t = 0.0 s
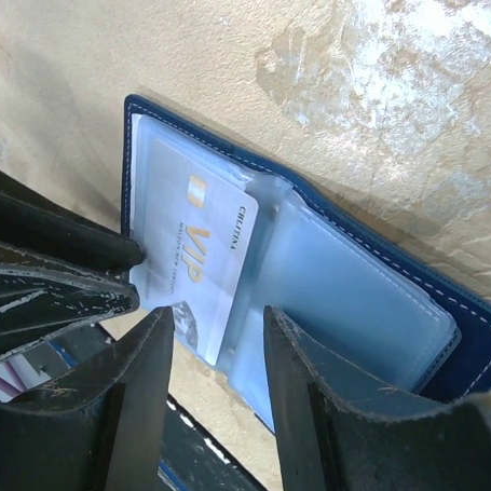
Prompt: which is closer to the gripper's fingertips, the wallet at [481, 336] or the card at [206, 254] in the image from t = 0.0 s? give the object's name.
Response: The card.

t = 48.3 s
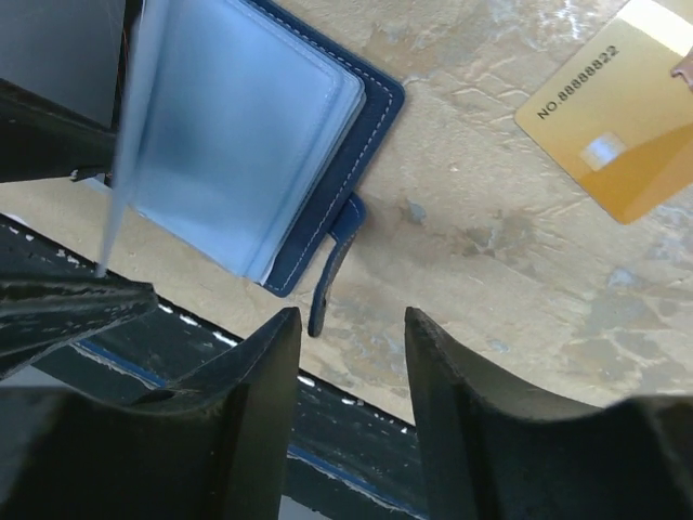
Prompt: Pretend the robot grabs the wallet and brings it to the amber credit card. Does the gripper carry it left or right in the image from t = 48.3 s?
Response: Right.

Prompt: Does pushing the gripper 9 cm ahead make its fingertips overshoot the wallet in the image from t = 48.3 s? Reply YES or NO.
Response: YES.

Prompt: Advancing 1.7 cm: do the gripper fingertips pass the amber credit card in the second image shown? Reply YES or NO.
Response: NO.

